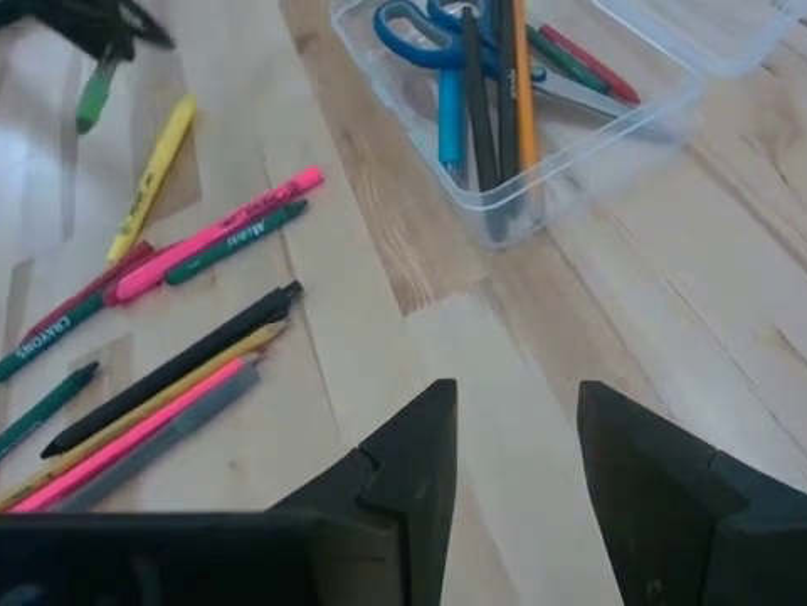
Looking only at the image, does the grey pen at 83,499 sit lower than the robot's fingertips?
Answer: Yes.
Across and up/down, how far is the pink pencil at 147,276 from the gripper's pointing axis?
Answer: Move 188 mm left and 33 mm down.
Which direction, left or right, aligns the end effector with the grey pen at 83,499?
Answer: That's left.
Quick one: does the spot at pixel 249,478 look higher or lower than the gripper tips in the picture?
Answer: In the picture, the spot at pixel 249,478 appears lower than the gripper tips.
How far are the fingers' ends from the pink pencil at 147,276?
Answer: It's 270 mm.
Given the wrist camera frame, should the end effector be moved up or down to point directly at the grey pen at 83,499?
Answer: Down, in its own frame.
